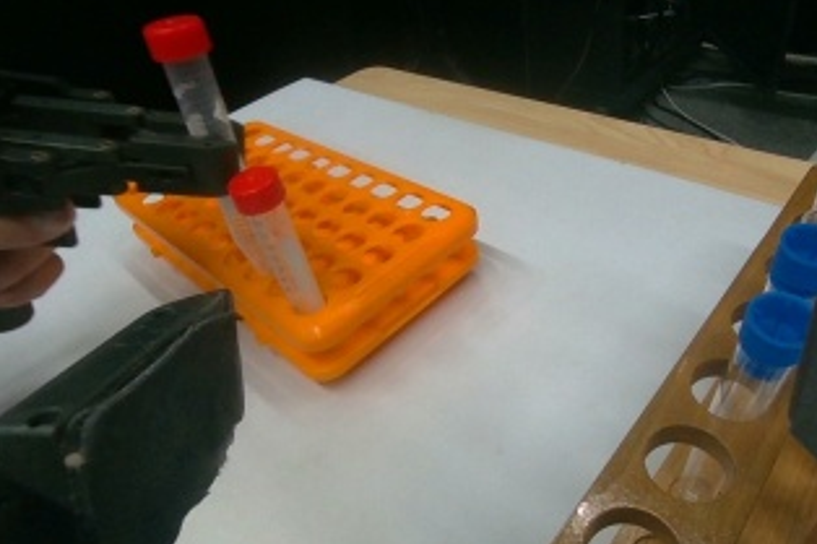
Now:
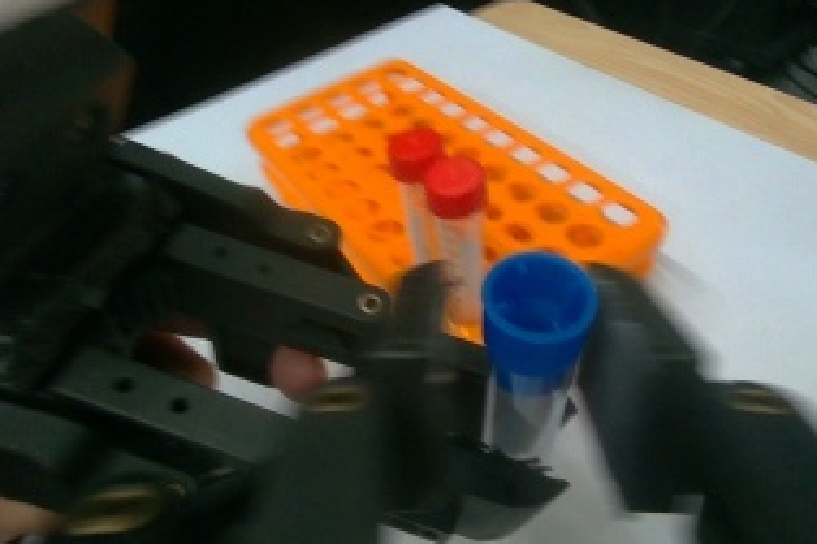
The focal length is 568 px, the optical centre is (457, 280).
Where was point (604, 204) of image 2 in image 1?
[425, 207]
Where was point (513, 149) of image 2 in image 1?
[352, 178]
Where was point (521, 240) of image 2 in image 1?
[356, 245]
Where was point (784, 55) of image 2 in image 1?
[639, 98]
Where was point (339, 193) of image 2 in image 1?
[199, 233]
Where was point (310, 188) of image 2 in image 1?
[172, 232]
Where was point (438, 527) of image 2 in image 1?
moved
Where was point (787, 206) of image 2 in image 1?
[590, 197]
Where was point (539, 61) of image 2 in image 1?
[388, 112]
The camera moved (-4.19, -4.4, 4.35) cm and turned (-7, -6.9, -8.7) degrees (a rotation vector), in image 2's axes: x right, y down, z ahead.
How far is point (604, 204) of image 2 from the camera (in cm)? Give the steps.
Match in image 1: (425, 207)
Lens distortion: small
With the camera's turn undone = (425, 207) rotated by (7, 6.9, 8.7) degrees = (510, 136)
Disparity in x = 510 - 604 = -94 px
Pixels from centre = 510 - 457 = 53 px
Depth = (focal length × move right - pixels from centre × move ahead) / disparity = (568 × (-4.19) - 53 × 4.35) / (-94) = (-2379.92 - 230.55) / (-94) = -2610.47 / (-94) = 27.8 cm
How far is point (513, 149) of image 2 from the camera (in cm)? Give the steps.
Match in image 1: (352, 178)
Lens distortion: small
With the camera's turn undone = (352, 178) rotated by (7, 6.9, 8.7) degrees = (441, 96)
Disparity in x = 441 - 513 = -72 px
Pixels from centre = 441 - 457 = -16 px
Depth = (focal length × move right - pixels from centre × move ahead) / disparity = (568 × (-4.19) - (-16) × 4.35) / (-72) = (-2379.92 - (-69.6)) / (-72) = -2310.32 / (-72) = 32.1 cm
